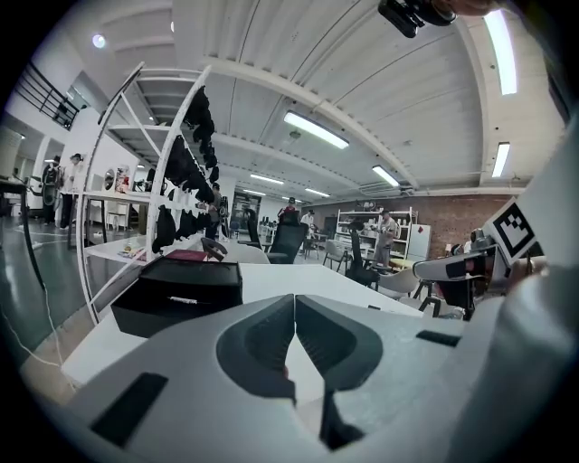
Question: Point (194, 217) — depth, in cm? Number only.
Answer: 112.6

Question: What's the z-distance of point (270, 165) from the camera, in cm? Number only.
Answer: 411.5

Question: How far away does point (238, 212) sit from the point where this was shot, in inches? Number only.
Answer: 175.1

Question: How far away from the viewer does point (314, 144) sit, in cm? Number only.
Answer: 275.8

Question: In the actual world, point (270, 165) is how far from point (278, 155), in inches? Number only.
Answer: 36.9

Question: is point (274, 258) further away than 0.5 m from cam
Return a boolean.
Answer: true

